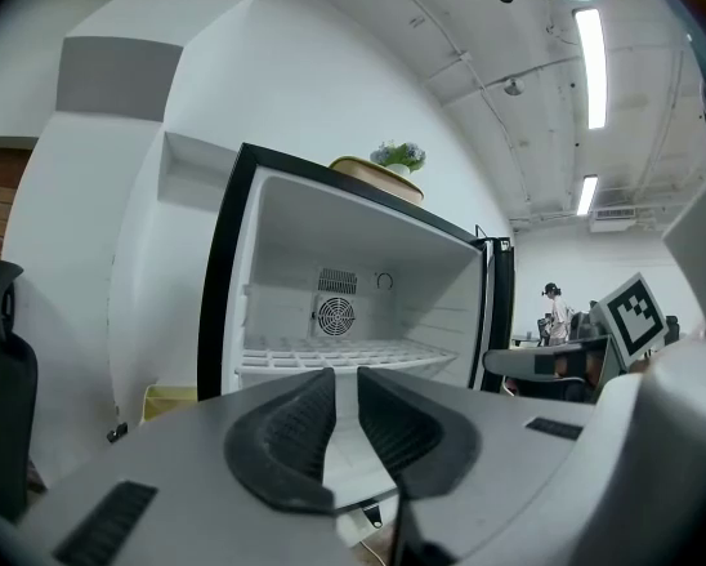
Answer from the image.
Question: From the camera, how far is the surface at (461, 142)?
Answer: About 164.1 cm

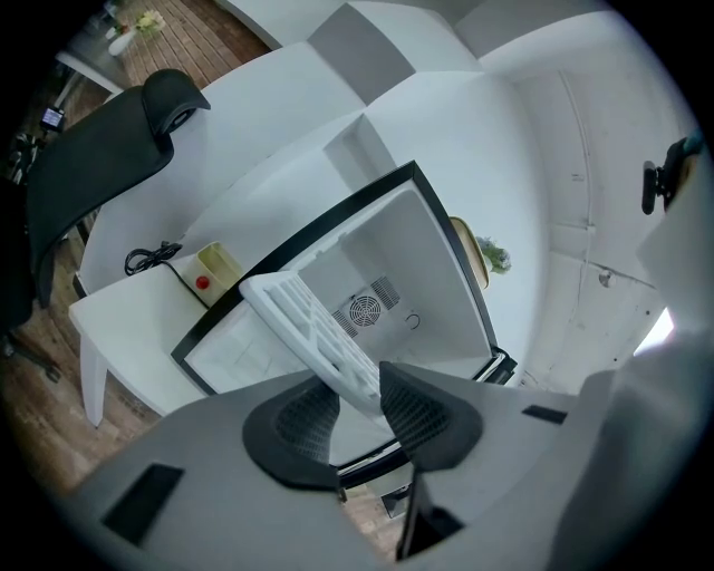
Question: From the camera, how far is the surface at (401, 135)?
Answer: About 49.4 cm

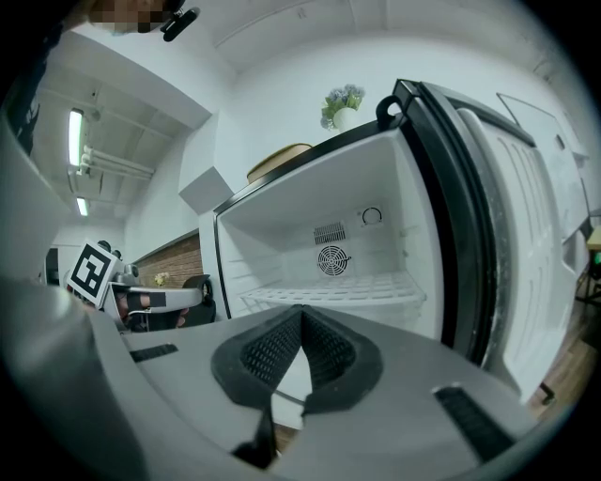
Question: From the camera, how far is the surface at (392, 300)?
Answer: About 15.3 cm

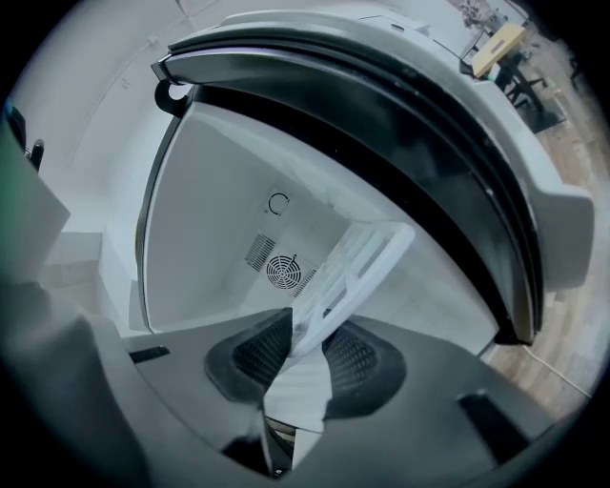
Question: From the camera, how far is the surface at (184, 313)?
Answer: About 23.0 cm

